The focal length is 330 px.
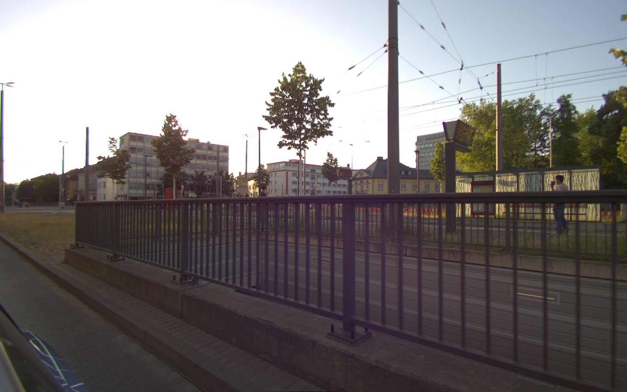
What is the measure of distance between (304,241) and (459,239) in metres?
4.16

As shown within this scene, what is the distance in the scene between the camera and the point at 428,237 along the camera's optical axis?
8769mm

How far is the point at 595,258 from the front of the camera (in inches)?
220

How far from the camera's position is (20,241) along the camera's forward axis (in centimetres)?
1155

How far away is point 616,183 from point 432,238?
7.68m

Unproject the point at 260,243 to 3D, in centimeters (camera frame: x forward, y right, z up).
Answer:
(1092, -161, -158)

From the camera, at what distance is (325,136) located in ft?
41.5

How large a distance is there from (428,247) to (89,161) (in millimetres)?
34421

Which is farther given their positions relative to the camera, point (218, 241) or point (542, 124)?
point (542, 124)

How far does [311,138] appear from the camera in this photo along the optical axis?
1172 centimetres

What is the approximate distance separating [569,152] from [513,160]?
34.5 feet

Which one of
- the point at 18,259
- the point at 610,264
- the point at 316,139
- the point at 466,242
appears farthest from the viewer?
the point at 316,139

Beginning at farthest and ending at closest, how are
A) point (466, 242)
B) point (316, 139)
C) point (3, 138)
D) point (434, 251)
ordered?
point (3, 138), point (316, 139), point (466, 242), point (434, 251)

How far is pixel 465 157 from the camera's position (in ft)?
186

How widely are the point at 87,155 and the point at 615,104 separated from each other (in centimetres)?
6853

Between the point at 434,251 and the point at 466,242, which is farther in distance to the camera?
the point at 466,242

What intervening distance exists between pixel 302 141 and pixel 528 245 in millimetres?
7566

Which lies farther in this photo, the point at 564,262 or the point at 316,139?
the point at 316,139

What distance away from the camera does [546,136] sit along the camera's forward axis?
6279 cm

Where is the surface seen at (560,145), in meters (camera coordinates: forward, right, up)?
(50.48, 38.97, 7.44)

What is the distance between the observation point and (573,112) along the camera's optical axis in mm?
51555

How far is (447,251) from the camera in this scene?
686 cm

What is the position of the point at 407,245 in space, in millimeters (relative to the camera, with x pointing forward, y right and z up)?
(7673, 2327, -1161)
